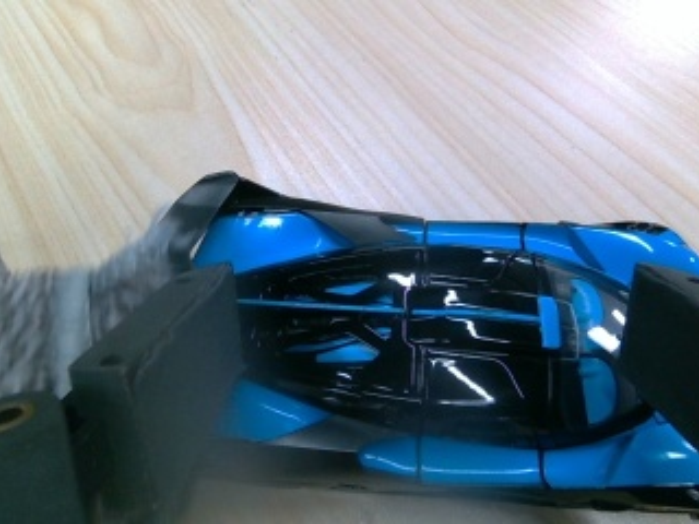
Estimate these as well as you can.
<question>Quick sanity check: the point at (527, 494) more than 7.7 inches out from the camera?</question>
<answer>no</answer>
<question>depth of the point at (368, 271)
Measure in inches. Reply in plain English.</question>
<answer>The point at (368, 271) sits 4.2 inches from the camera.</answer>
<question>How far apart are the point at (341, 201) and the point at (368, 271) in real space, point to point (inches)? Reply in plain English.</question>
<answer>The segment joining the point at (341, 201) and the point at (368, 271) has a length of 2.1 inches.</answer>
